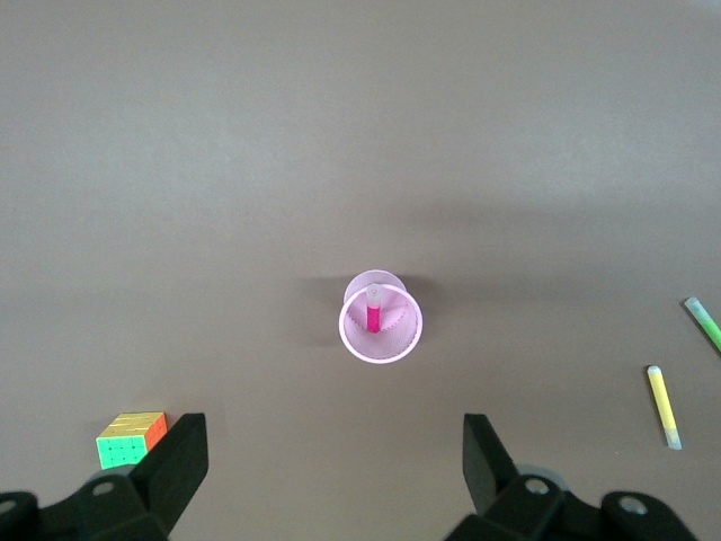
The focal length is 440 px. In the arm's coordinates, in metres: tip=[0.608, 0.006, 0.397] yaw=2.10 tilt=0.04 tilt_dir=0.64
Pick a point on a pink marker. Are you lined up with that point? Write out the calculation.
Pink marker: pixel (374, 292)
Going straight down, the gripper lands at: (352, 296)
Error right in the image ≈ 0.023 m
Error up in the image ≈ 0.006 m
Image right, in the arm's axes = (cos(yaw), sin(yaw)) = (cos(2.10), sin(2.10)) = (-0.505, 0.863)
Image up, in the arm's axes = (-sin(yaw), cos(yaw)) = (-0.863, -0.505)
Move = error right × image right + error up × image up = 0.023 × (-0.505, 0.863) + 0.006 × (-0.863, -0.505) = (-0.017, 0.017) m
New position = tip + move = (0.608, 0.006) + (-0.017, 0.017) = (0.591, 0.023) m
Distance to move = √((-0.017)² + 0.017²) = 0.024 m
Lined up (within 0.02 m)? 0.024 ≥ 0.02, so no
